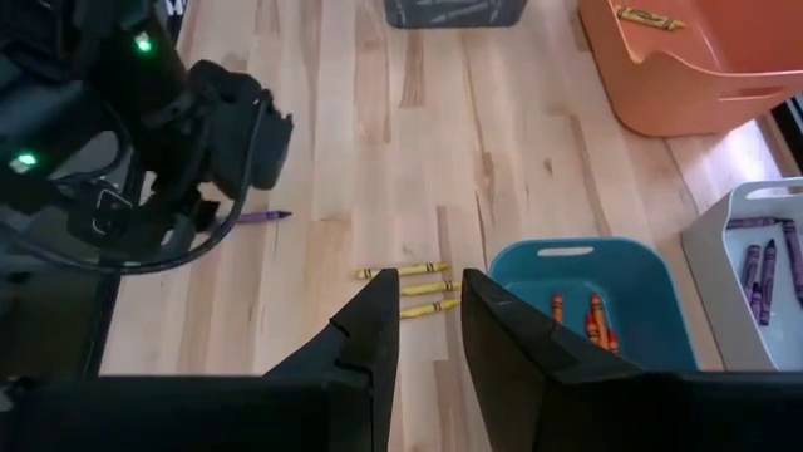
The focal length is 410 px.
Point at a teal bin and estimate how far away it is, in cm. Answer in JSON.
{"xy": [579, 268], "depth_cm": 36.9}
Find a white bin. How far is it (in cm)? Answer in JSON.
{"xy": [757, 347], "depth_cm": 32.4}
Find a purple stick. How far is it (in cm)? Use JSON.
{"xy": [771, 251], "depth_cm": 40.0}
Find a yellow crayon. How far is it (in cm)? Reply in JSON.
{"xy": [424, 309], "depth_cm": 38.6}
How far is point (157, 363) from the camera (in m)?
0.37
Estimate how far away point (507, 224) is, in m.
0.42
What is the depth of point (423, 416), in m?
0.35
